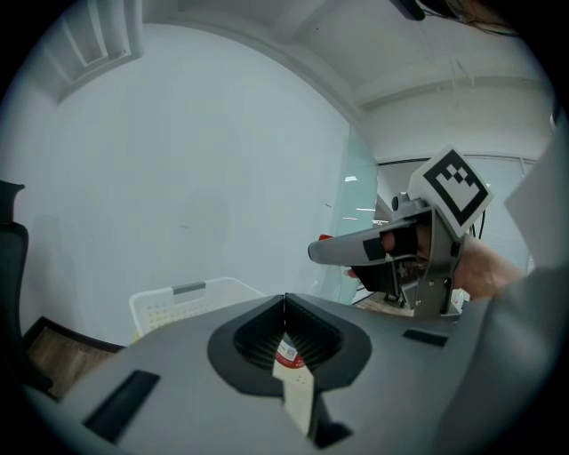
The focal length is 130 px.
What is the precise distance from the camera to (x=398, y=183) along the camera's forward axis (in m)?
2.448

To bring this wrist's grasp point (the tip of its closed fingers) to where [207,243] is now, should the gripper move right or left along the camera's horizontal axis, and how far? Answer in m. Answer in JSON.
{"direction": "left", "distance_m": 0.430}

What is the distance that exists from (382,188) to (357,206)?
1669 millimetres

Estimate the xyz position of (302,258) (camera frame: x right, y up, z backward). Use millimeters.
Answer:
(148, -250, -1096)

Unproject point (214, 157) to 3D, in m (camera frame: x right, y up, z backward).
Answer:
(-0.379, 0.382, -0.628)

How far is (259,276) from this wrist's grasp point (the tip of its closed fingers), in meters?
0.841

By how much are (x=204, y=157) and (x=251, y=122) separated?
376 mm

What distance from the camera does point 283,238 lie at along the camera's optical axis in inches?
37.65

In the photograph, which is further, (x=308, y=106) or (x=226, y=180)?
(x=308, y=106)

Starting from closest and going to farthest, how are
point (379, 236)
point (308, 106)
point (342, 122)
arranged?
point (379, 236)
point (308, 106)
point (342, 122)

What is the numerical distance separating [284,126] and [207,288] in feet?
3.455

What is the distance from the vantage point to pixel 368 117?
1.702 meters

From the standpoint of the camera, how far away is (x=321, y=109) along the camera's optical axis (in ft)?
3.299

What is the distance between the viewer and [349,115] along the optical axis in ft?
5.121

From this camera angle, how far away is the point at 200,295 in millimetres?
266

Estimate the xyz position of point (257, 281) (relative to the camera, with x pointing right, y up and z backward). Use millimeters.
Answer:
(-190, -366, -879)

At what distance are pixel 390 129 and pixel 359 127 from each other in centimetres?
50.1

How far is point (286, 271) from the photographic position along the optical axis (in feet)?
3.342

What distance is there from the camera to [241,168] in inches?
28.39

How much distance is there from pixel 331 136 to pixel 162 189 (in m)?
1.400

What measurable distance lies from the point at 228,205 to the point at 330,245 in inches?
27.53

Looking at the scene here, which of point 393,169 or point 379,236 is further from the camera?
point 393,169

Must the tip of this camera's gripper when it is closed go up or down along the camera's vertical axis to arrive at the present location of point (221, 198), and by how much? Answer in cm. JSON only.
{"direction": "up", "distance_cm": 21.6}

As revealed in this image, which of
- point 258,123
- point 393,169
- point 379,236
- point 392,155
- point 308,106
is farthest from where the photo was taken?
point 393,169

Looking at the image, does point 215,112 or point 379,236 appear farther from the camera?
point 215,112

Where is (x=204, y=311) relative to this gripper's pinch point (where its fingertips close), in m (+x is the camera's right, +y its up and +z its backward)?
(-0.210, -0.157, -0.167)

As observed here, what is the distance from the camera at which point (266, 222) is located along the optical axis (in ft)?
2.829
